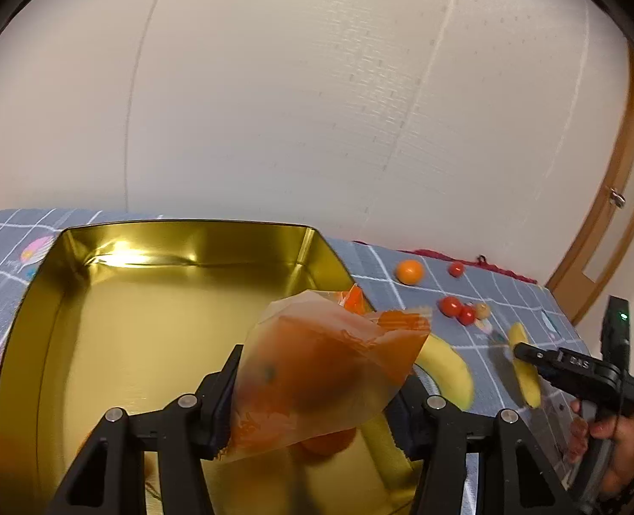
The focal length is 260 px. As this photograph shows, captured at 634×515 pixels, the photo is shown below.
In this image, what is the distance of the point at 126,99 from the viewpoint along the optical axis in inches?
9.55

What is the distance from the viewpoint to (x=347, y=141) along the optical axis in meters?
0.349

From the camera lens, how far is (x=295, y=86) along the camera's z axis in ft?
0.956

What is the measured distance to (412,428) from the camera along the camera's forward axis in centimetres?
6.2

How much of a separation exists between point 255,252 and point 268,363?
21.1 cm

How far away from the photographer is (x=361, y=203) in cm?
41.1

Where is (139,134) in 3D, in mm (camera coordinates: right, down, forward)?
(-248, -182, 279)

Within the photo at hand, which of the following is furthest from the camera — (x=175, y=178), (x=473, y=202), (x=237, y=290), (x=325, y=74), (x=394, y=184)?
(x=473, y=202)

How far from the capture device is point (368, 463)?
14.2 cm

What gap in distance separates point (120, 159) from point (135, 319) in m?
0.268

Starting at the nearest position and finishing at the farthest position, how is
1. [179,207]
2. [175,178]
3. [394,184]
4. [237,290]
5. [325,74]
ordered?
[237,290], [325,74], [175,178], [179,207], [394,184]

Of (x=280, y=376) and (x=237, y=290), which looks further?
(x=237, y=290)

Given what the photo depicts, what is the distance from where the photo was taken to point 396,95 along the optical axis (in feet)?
1.024

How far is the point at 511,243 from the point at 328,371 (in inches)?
25.91

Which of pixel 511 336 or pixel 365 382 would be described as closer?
pixel 365 382

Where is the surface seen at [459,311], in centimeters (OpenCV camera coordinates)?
(19.3, 6.9, 31.3)

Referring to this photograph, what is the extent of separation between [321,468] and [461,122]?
481 millimetres

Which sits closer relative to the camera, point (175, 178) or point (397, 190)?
point (175, 178)

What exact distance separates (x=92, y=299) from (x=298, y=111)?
324 millimetres

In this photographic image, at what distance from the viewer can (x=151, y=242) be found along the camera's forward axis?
0.223 metres

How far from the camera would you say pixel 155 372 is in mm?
150

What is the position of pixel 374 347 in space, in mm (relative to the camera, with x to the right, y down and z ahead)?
(16, 25, 68)

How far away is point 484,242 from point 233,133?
534 mm
